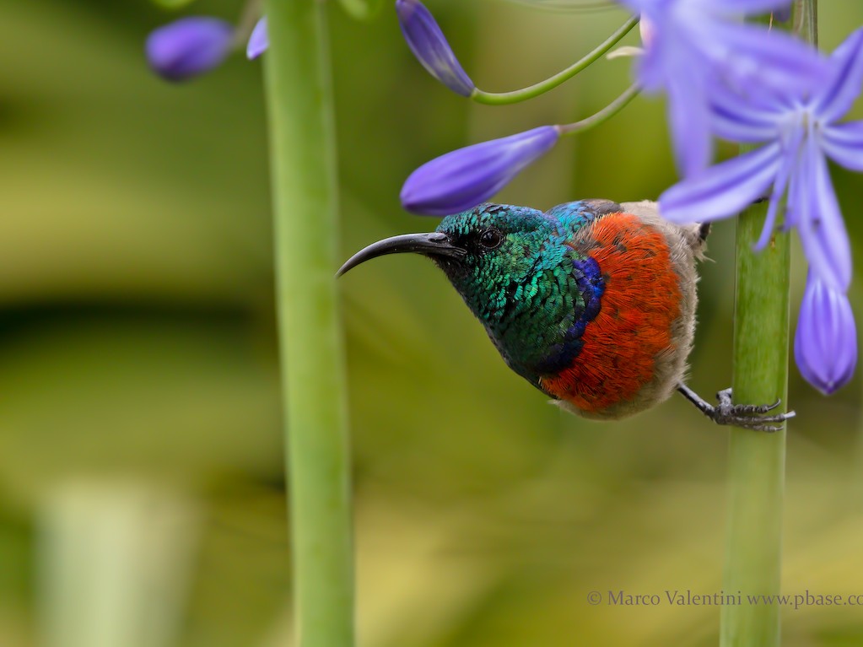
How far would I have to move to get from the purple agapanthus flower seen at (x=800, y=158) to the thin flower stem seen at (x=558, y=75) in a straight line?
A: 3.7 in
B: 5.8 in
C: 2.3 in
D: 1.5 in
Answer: C: 2.3 in
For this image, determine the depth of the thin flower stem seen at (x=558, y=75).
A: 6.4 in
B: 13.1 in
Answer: B: 13.1 in
